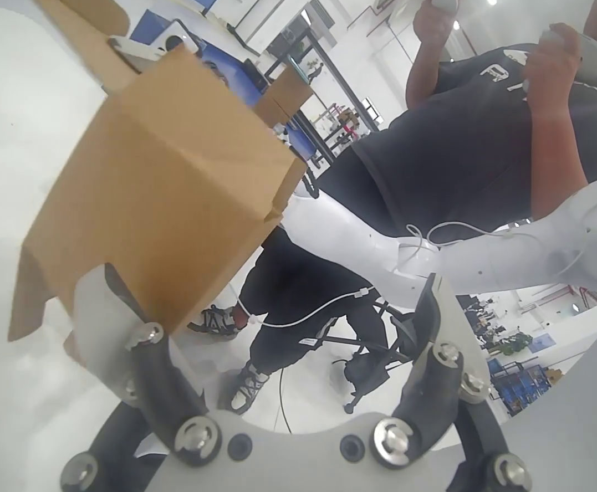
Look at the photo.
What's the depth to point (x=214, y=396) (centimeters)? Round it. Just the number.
101
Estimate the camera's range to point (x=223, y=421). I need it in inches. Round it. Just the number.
2
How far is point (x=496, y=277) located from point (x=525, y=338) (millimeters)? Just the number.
7403
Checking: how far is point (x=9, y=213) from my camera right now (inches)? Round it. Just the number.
11
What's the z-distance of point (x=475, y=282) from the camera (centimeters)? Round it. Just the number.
39
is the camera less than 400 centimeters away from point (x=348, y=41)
No
